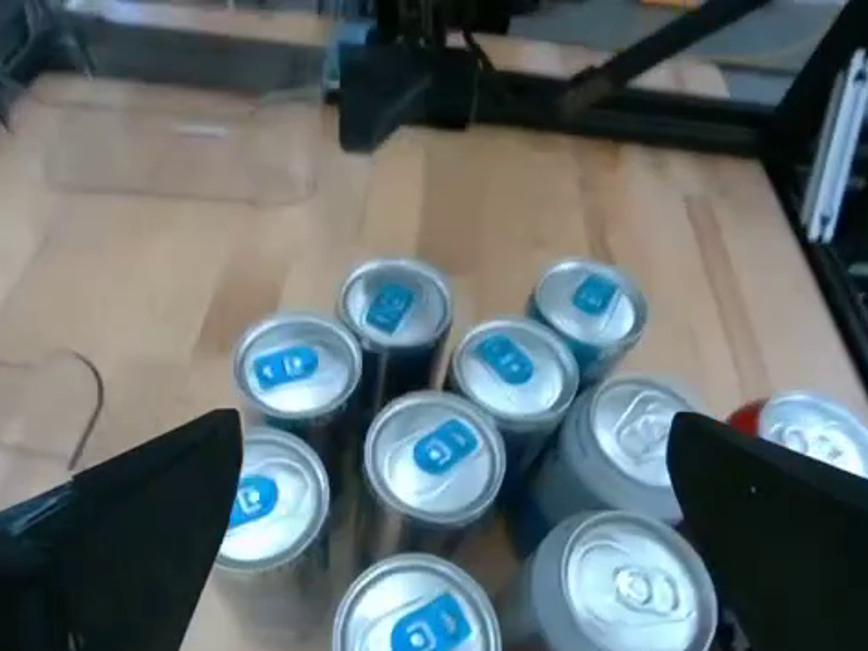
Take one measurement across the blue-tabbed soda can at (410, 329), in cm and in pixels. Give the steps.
Physical size ≈ 4.1 cm
Opposite edges: (360, 342), (450, 319)
Size in the image = √((450 − 360)² + (342 − 319)²) = 93 px
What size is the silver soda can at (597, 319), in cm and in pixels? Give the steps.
Physical size ≈ 5.2 cm
Opposite edges: (556, 265), (624, 354)
Size in the image = √((624 − 556)² + (354 − 265)²) = 112 px
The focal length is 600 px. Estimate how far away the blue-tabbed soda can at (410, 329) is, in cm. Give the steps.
Depth = focal length × physical size ÷ size in the image = 600 × 4.1 ÷ 93 = 26.5 cm
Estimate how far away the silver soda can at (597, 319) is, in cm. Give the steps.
Depth = focal length × physical size ÷ size in the image = 600 × 5.2 ÷ 112 = 27.9 cm
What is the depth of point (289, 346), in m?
0.246
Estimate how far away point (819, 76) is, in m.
0.510
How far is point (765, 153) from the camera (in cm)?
57.1
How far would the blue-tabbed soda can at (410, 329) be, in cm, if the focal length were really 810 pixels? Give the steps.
Depth = focal length × physical size ÷ size in the image = 810 × 4.1 ÷ 93 = 35.7 cm
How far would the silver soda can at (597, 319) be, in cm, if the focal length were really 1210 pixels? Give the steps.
Depth = focal length × physical size ÷ size in the image = 1210 × 5.2 ÷ 112 = 56.2 cm
